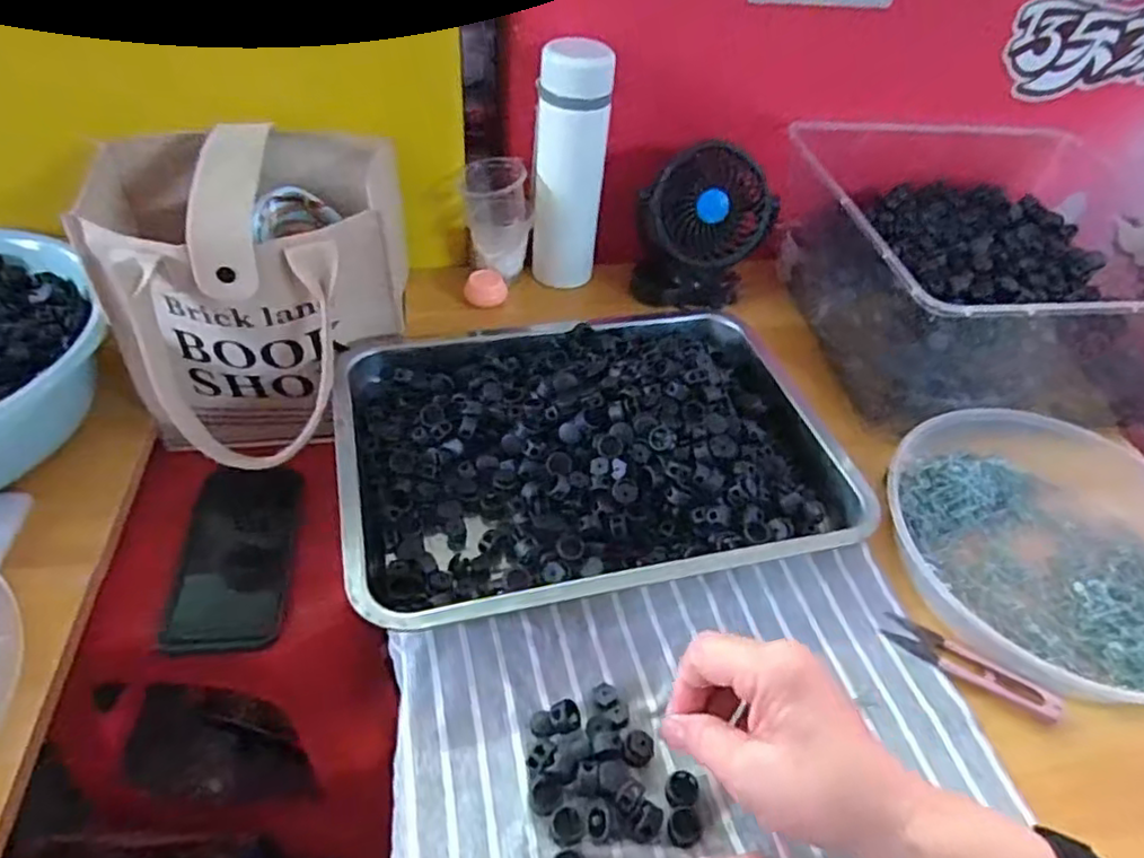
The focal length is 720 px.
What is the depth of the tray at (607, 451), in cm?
52.2
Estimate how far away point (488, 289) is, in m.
0.659
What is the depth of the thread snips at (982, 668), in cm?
44.2
